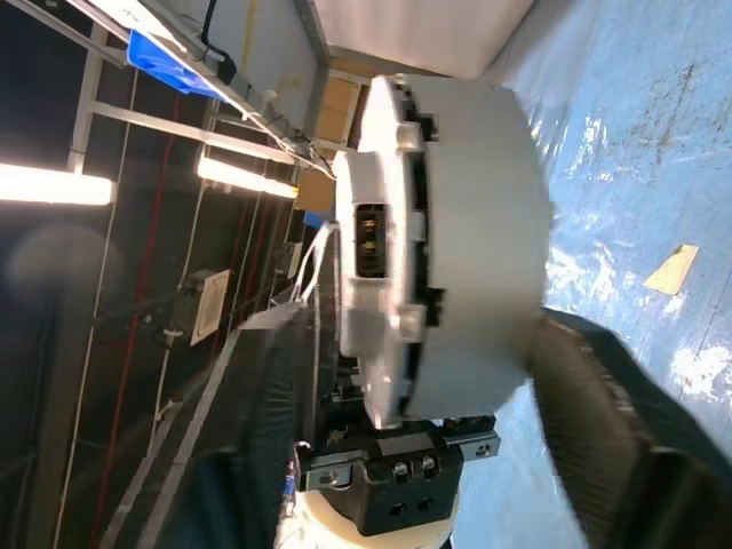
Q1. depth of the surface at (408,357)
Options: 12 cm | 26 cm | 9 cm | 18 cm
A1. 9 cm

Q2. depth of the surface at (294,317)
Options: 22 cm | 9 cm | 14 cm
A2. 9 cm

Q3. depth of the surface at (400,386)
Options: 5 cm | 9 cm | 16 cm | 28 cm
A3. 9 cm

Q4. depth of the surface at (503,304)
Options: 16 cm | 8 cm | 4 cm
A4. 8 cm

